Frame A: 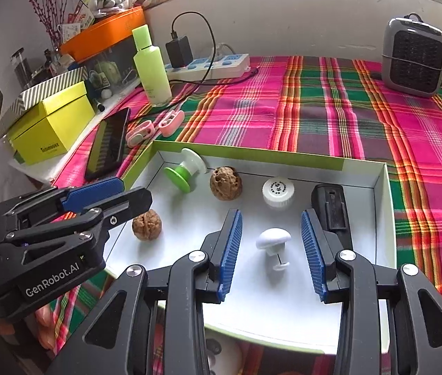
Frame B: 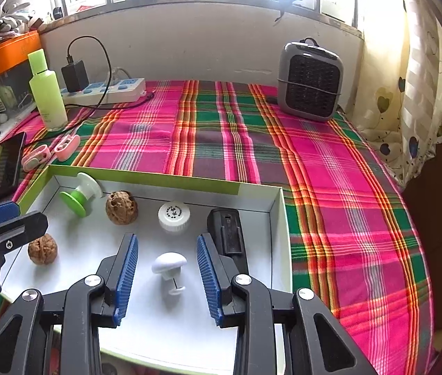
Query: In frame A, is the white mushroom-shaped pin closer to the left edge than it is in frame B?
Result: no
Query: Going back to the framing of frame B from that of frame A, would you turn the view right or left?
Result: right
